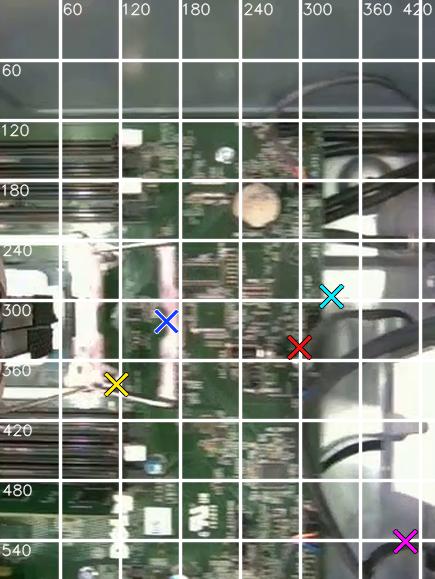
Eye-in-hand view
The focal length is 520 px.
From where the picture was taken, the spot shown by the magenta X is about 22.3 centimeters away.
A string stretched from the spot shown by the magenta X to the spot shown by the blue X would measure 14.4 centimeters.
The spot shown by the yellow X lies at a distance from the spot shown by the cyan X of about 11.0 centimeters.
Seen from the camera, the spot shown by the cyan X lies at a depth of 24.7 centimeters.
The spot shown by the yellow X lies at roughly 23.8 centimeters from the camera.
